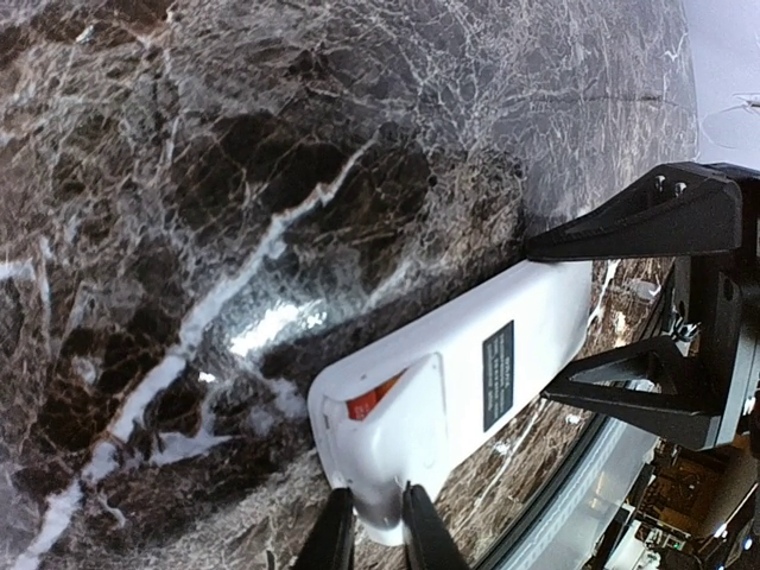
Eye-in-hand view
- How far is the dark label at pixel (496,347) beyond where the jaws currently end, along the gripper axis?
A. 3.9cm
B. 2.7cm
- A
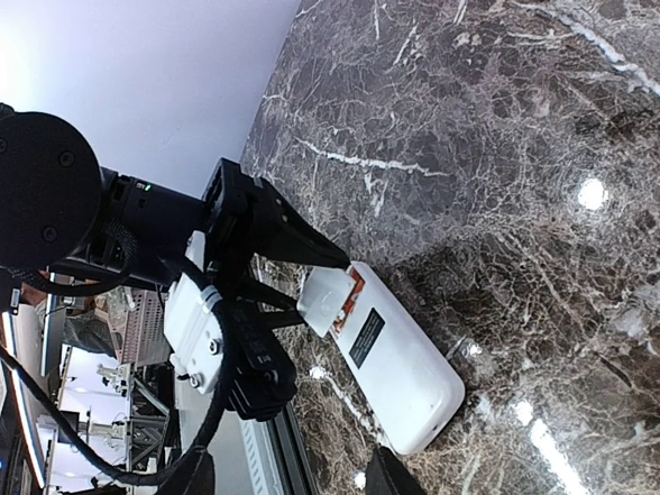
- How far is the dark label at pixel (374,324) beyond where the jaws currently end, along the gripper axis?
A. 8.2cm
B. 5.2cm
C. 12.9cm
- C
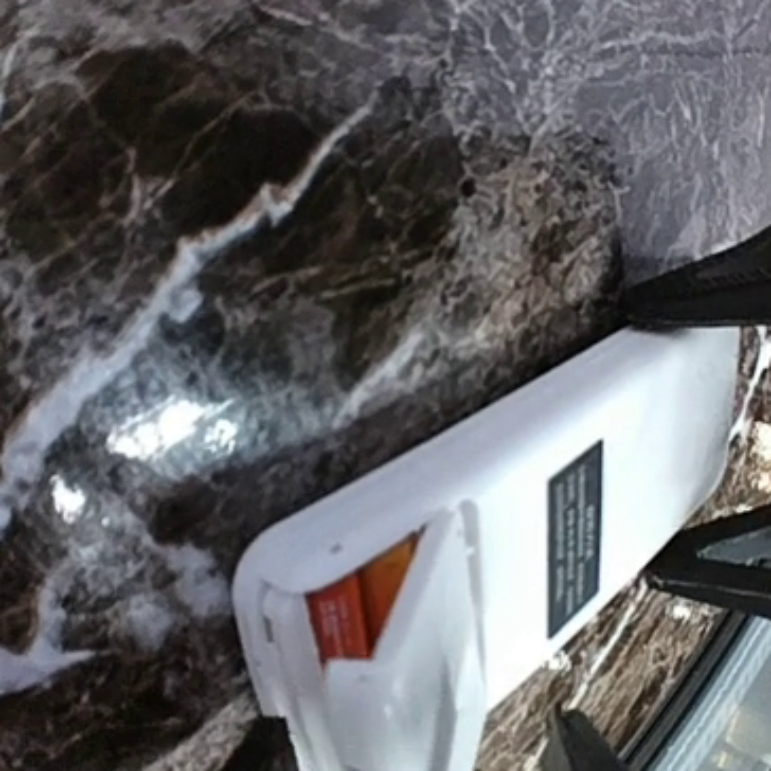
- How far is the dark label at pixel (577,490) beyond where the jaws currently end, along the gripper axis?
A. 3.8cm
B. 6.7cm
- A
